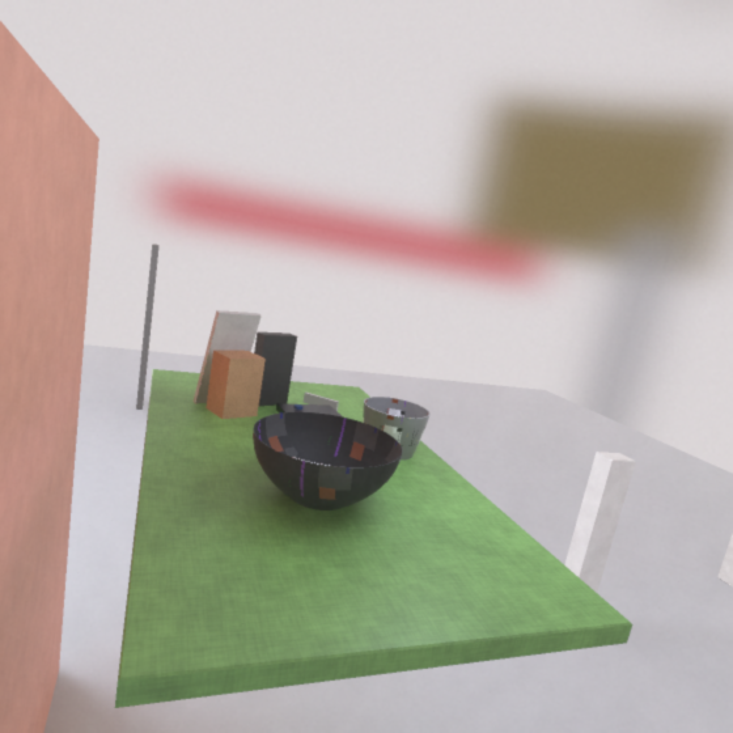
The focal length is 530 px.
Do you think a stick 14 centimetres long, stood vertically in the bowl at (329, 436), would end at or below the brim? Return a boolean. false
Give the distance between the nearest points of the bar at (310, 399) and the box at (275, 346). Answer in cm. 5
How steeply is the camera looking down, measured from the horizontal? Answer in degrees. 11
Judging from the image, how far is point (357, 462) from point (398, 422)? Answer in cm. 15
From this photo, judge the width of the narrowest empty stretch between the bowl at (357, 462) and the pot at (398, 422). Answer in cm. 11
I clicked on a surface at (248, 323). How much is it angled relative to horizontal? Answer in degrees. 76
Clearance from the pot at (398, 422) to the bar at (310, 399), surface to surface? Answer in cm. 18
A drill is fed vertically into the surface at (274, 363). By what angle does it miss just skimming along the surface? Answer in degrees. 0
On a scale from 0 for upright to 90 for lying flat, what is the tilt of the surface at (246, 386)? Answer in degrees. 0
